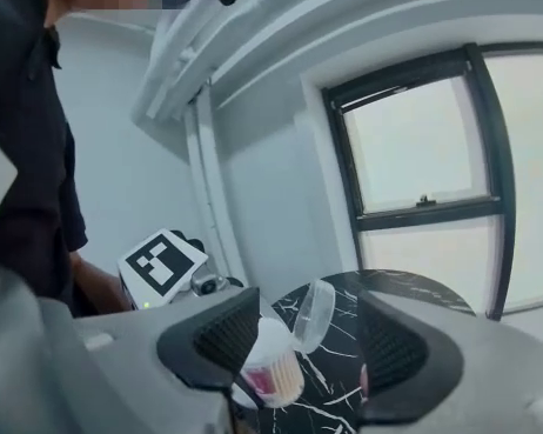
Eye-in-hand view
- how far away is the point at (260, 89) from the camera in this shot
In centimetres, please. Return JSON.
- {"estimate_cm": 92.0}
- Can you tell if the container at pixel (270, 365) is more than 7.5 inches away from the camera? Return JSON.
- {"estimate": false}
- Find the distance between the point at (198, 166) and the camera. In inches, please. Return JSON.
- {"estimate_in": 45.1}
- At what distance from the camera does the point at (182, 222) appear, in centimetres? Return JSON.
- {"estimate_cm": 137.0}
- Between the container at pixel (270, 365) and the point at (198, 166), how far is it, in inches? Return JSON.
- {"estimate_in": 48.2}
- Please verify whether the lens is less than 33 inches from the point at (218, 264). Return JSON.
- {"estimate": false}
